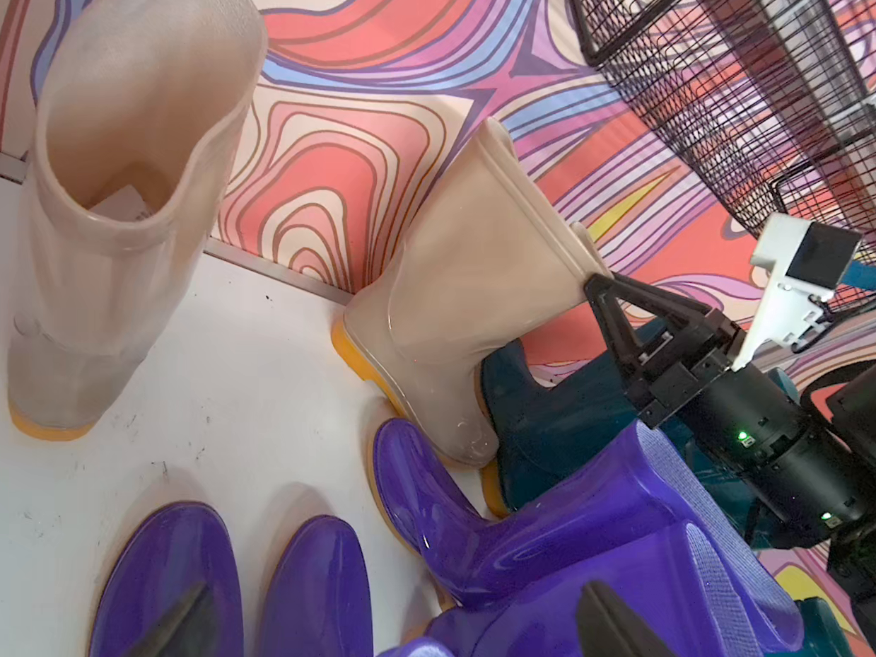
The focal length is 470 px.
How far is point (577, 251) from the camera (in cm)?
35.8
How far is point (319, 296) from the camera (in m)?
0.567
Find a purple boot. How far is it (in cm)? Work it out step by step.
Position in the image: (316, 638)
Edge pixels: (262, 608), (370, 602)
Span in the image = √((370 - 262)² + (608 - 602)²) = 108 px
Physical span ≈ 8.3 cm
Distance = focal length × physical span / span in the image = 470 × 8.3 / 108 = 36.1 cm
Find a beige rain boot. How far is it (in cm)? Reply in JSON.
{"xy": [193, 14], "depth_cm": 19.6}
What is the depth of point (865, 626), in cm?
27.8
